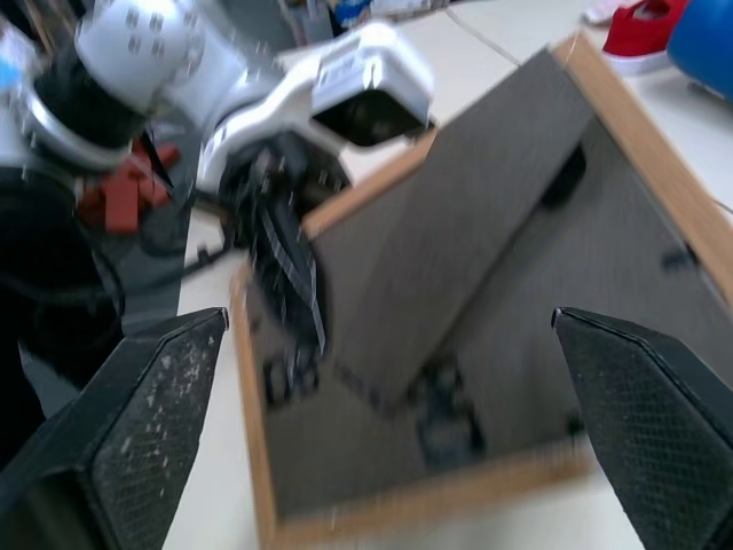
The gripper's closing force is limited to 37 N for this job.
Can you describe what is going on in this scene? A white robot arm with a dark gripper reaches over a wood-edged frame with a dark grey interior on a white table. Two dark, textured gripper fingers show at the lower corners of the view. Some red and blue items sit in the background, and the picture is rather blurry.
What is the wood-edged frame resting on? The wood-edged frame is resting on a white table.
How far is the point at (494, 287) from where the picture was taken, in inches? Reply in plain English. Looking through the camera, the point at (494, 287) is about 5.1 in away.
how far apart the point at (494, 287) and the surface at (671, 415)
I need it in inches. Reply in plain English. The straight-line distance between the point at (494, 287) and the surface at (671, 415) is 2.7 in.
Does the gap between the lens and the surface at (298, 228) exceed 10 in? No
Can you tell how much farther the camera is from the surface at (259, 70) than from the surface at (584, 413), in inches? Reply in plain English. The surface at (259, 70) is more remote from the camera than the surface at (584, 413) by 5.8 in.
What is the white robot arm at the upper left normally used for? It is normally used for gripping, moving and handling objects.
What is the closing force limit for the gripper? 37 N
